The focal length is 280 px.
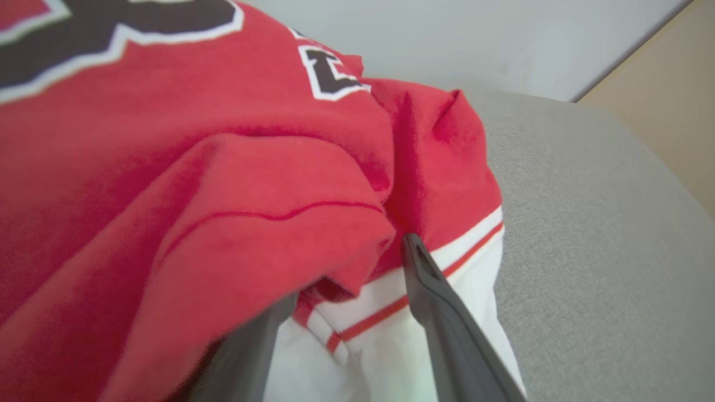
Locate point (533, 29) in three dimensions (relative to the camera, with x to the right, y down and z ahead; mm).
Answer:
(329, -358, 484)

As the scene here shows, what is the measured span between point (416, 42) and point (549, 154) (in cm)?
38.2

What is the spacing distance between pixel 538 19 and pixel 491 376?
644mm

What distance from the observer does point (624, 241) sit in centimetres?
19.2

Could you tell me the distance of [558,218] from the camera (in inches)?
7.26

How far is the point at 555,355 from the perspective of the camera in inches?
5.24

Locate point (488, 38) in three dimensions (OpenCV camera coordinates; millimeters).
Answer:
(251, -346, 499)

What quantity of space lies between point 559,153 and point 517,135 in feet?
0.142

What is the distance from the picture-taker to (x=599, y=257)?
0.577 feet

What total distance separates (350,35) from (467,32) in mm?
220

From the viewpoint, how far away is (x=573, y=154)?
0.787 ft

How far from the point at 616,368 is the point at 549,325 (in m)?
0.045

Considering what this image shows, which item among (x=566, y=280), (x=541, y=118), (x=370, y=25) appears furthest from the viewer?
(x=370, y=25)

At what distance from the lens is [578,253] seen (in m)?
0.172

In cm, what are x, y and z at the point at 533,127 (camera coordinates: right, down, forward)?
(16.6, -8.9, 24.8)

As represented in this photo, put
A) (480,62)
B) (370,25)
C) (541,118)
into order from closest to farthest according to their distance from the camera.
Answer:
(541,118), (370,25), (480,62)

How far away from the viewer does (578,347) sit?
0.454ft

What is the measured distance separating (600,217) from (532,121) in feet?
0.355

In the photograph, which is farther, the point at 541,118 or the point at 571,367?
the point at 541,118

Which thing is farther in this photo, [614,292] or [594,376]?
[614,292]

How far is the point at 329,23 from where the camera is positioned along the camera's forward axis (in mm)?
420

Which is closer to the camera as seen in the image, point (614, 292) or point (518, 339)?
point (518, 339)

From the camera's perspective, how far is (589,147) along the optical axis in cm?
26.0
